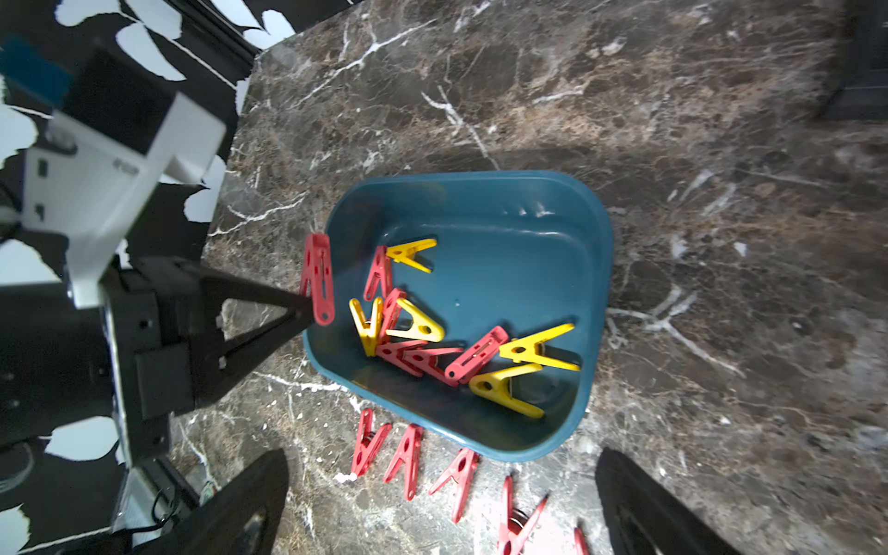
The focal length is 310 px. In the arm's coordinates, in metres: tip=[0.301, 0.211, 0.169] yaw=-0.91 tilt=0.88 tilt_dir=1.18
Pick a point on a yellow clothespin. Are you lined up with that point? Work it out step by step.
Yellow clothespin: at (522, 349)
Going straight down, the gripper lands at: (549, 416)
Offset right in the image ≈ -0.018 m
Offset up in the image ≈ 0.043 m
Image right, in the arm's axes = (cos(yaw), sin(yaw)) = (cos(-0.91), sin(-0.91)) = (0.614, -0.790)
Image up, in the arm's axes = (-sin(yaw), cos(yaw)) = (0.790, 0.614)
Move = offset right · image right + offset up · image up = -0.018 · (0.614, -0.790) + 0.043 · (0.790, 0.614) = (0.023, 0.041) m
Target = tip + move = (0.301, 0.211) + (0.023, 0.041) = (0.324, 0.252) m
Distance to move = √(0.023² + 0.041²) = 0.047 m
Lined up (within 0.02 m)? 0.047 ≥ 0.02, so no
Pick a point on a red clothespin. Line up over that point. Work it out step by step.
Red clothespin: at (460, 471)
Going straight down, the gripper lands at: (549, 416)
Offset right in the image ≈ -0.073 m
Offset up in the image ≈ -0.042 m
Image right, in the arm's axes = (cos(yaw), sin(yaw)) = (cos(-0.91), sin(-0.91)) = (0.614, -0.790)
Image up, in the arm's axes = (-sin(yaw), cos(yaw)) = (0.790, 0.614)
Move = offset right · image right + offset up · image up = -0.073 · (0.614, -0.790) + (-0.042) · (0.790, 0.614) = (-0.078, 0.032) m
Target = tip + move = (0.301, 0.211) + (-0.078, 0.032) = (0.223, 0.243) m
Distance to move = √((-0.078)² + 0.032²) = 0.084 m
Already lined up (within 0.02 m)? 0.084 ≥ 0.02, so no
